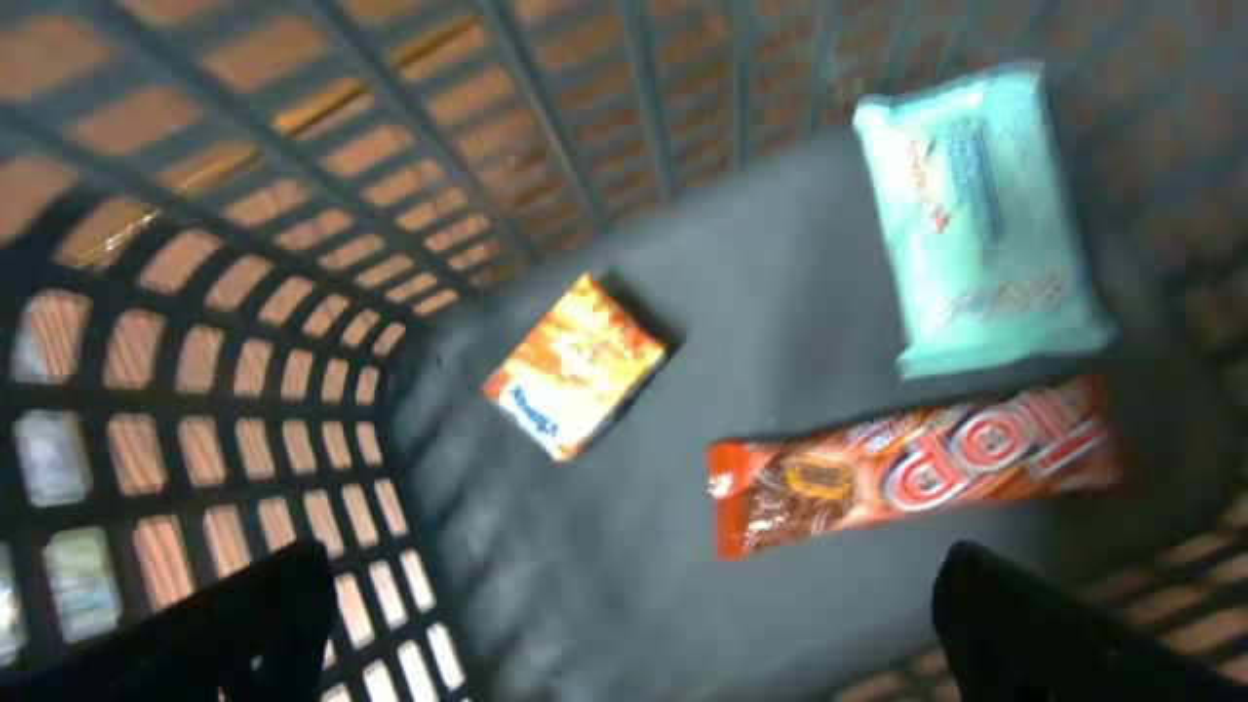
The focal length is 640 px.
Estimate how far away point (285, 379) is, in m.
0.253
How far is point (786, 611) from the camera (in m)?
0.286
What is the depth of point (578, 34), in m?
0.183
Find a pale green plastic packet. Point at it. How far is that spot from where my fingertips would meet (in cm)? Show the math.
Where the fingertips would meet: at (622, 575), depth: about 9.5 cm
Pale green plastic packet: at (989, 273), depth: about 27.4 cm
Forward = object depth - fingertip depth = 27.4 - 9.5 = 17.9 cm
Right of the fingertips: about 15.8 cm
Down from the fingertips: about -6.8 cm
Distance = sqrt(forward^2 + right^2 + down^2) = sqrt(17.9^2 + 15.8^2 + (-6.8)^2) = 24.8 cm
